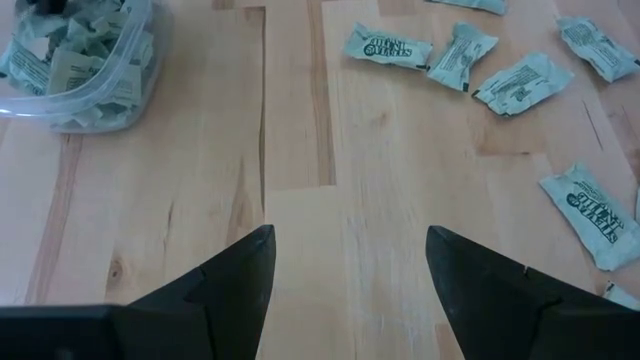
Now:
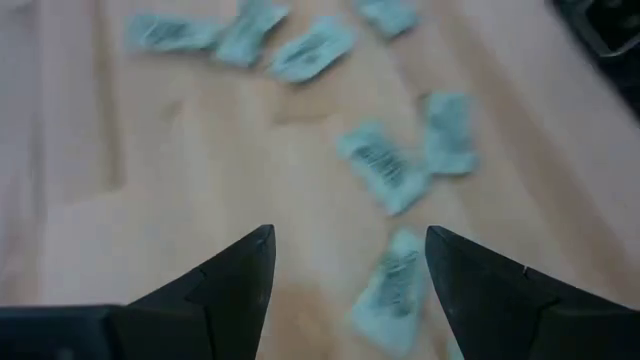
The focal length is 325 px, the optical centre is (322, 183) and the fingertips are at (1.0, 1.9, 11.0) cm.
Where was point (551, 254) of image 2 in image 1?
out of view
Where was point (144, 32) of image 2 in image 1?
[361, 45]
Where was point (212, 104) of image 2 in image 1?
[418, 123]
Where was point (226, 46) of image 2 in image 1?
[436, 69]
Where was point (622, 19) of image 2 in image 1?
out of view
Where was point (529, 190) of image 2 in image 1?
out of view
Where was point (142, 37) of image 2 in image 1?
[359, 49]
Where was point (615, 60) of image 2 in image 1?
out of view
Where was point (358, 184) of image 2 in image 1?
[563, 231]
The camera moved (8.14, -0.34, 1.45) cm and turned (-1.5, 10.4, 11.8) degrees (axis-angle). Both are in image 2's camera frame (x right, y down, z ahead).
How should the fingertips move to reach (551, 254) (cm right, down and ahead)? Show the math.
Same point in image 1: out of view, so can't triangulate
Depth ≈ 17.6 cm
Right of the camera ≈ 12.6 cm
Down from the camera ≈ 3.9 cm
From the fingertips = (right, down, depth) - fingertips = (12.6, 3.9, 17.6) - (1.0, 1.9, 11.0) = (11.6, 2.0, 6.6) cm
Would the fingertips close on that exact spot? no
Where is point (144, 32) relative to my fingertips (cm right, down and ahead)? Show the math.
Same point in image 1: (361, 45)
Lens distortion: small
Without the rotation = (361, 45) rotated by (1.5, -10.4, -11.8) degrees = (272, 35)
Shift in x = 272 - 144 = 128 px
Pixels from centre = 272 - 322 = -50 px
Depth = (focal length * move right - pixels from centre * move ahead) / shift = (325 * 8.14 - (-50) * 1.45) / 128 = (2645.5 - (-72.5)) / 128 = 2718 / 128 = 21.2 cm
Right of the camera ≈ -11.8 cm
Down from the camera ≈ -9.9 cm
From the fingertips = (right, down, depth) - fingertips = (-11.8, -9.9, 21.2) - (1.0, 1.9, 11.0) = (-12.8, -11.8, 10.2) cm
Would the fingertips close on that exact spot? no
